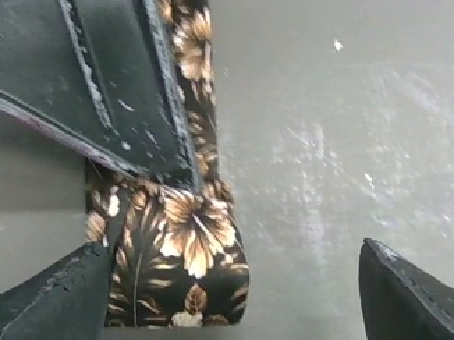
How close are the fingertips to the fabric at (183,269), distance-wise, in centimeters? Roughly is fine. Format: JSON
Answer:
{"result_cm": 2}
